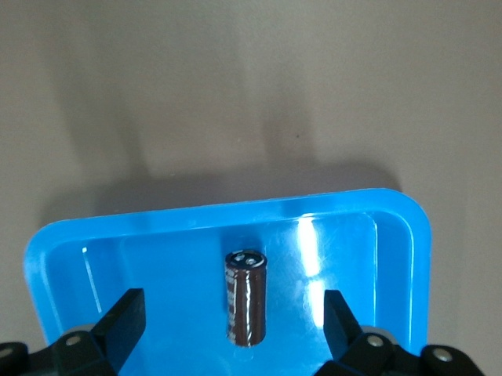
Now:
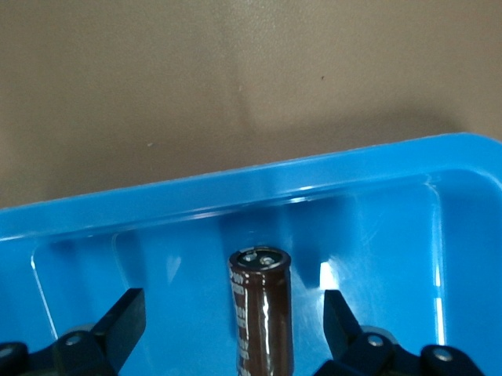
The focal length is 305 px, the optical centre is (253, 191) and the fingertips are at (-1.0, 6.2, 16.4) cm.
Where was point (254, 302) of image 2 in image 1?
[240, 289]
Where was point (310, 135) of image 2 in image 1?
[288, 175]
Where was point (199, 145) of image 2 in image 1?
[207, 176]
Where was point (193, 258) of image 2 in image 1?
[199, 255]
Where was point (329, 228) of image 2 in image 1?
[297, 239]
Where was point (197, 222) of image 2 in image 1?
[203, 231]
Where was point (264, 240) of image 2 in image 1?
[250, 244]
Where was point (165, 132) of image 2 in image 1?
[183, 167]
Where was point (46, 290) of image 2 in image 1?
[94, 271]
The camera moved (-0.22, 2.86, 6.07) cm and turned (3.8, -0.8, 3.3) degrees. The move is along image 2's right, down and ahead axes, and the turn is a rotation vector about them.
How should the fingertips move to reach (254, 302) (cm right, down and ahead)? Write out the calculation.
In image 1: (240, 289)
Lens distortion: small
Without the rotation = (240, 289) rotated by (-3.8, 0.8, -3.3) degrees = (250, 312)
Parallax in y = 312 - 302 = 10 px
Pixels from centre = 312 - 191 = 121 px
Depth = (focal length * move down - pixels from centre * move ahead) / parallax = (305 * 2.86 - 121 * 6.07) / 10 = (872.3 - 734.47) / 10 = 137.83 / 10 = 13.8 cm
Right of the camera = (x - centre x) * depth / focal length = (254 - 253) * 13.8 / 305 = 0.0 cm
Down from the camera = (y - centre y) * depth / focal length = (302 - 191) * 13.8 / 305 = 5.0 cm
Offset = (right, down, depth) - fingertips = (0.0, 5.0, 13.8) - (-1.0, 6.2, 16.4) = (1.0, -1.2, -2.6) cm
Between the fingers? maybe
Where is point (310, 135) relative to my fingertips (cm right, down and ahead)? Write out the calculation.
In image 1: (288, 175)
Lens distortion: small
Without the rotation = (288, 175) rotated by (-3.8, 0.8, -3.3) degrees = (292, 193)
Parallax in y = 193 - 135 = 58 px
Pixels from centre = 193 - 191 = 2 px
Depth = (focal length * move down - pixels from centre * move ahead) / parallax = (305 * 2.86 - 2 * 6.07) / 58 = (872.3 - 12.14) / 58 = 860.16 / 58 = 14.8 cm
Right of the camera = (x - centre x) * depth / focal length = (310 - 253) * 14.8 / 305 = 2.8 cm
Down from the camera = (y - centre y) * depth / focal length = (135 - 191) * 14.8 / 305 = -2.7 cm
Offset = (right, down, depth) - fingertips = (2.8, -2.7, 14.8) - (-1.0, 6.2, 16.4) = (3.8, -8.9, -1.6) cm
Between the fingers? no
